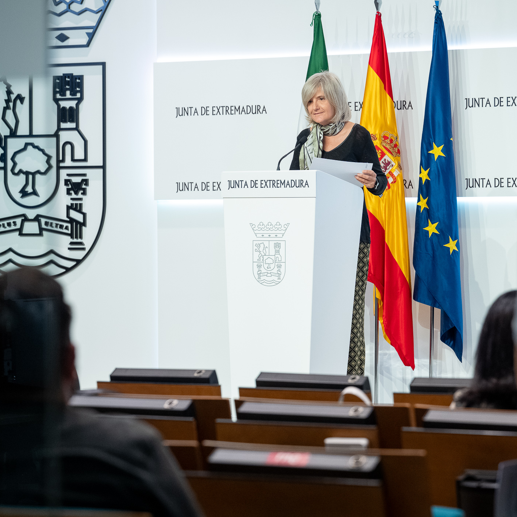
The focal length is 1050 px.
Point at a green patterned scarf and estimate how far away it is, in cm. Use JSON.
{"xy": [317, 142], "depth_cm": 453.1}
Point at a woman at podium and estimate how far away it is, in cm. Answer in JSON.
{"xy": [341, 148], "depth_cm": 451.4}
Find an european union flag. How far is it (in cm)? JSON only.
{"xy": [438, 204], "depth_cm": 461.3}
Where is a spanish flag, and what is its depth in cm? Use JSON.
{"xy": [388, 208], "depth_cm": 461.3}
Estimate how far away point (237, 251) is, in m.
3.94
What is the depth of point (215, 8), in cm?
498.2
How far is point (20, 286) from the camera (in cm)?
218.4
